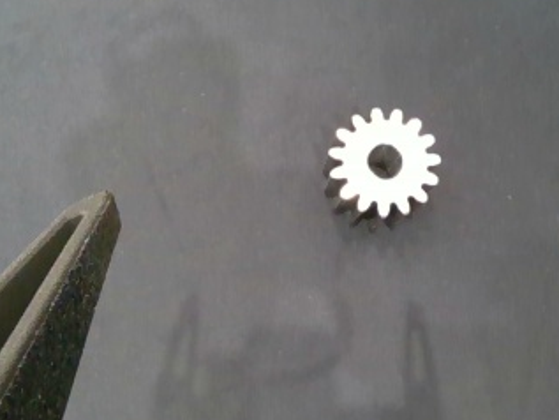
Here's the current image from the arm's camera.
* **distance camera to the spot at (186, 295) (cm):** 27
* **the spot at (369, 39) camera distance (cm):** 29
* **the spot at (119, 394)–the spot at (126, 140) distance (cm):** 12
* **camera range to the spot at (166, 60) (cm):** 29
* **depth to the spot at (126, 140) (cm):** 28
* **depth at the spot at (297, 327) (cm):** 27
* **camera depth of the spot at (119, 394) (cm):** 26
